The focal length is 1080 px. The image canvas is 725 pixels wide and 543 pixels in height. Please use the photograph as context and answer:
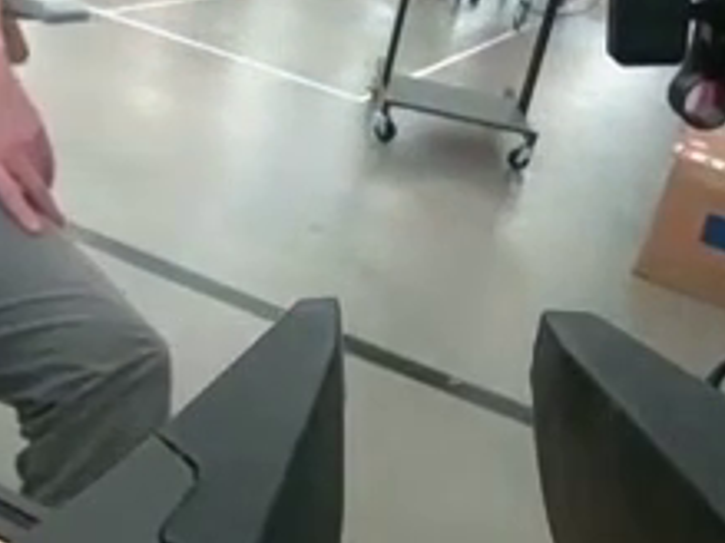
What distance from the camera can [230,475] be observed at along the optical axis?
71 millimetres

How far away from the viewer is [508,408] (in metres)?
2.135

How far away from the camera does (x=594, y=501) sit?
0.089 m

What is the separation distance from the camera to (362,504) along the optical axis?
1.771 metres

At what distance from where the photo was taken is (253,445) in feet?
0.249

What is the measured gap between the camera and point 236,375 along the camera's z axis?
8.9cm

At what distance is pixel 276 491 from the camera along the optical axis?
7.0cm

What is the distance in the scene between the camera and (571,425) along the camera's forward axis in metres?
0.094
